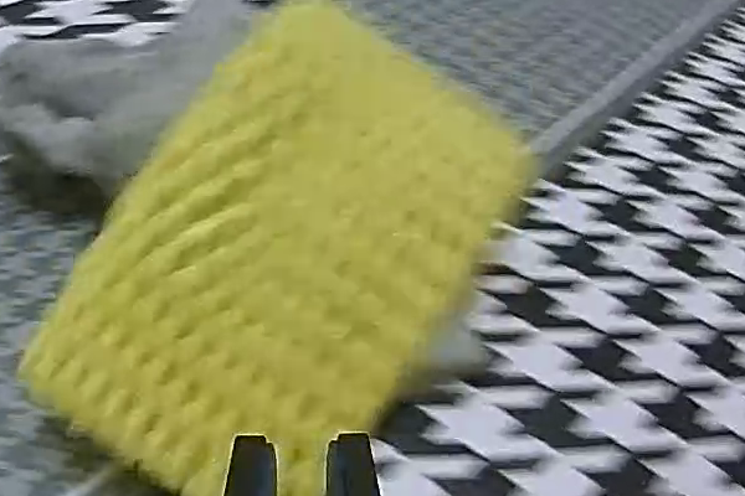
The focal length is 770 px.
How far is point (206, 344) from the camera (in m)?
0.145
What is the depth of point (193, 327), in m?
0.145
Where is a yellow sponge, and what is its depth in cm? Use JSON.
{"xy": [308, 222], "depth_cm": 15.5}
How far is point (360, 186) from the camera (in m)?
0.159
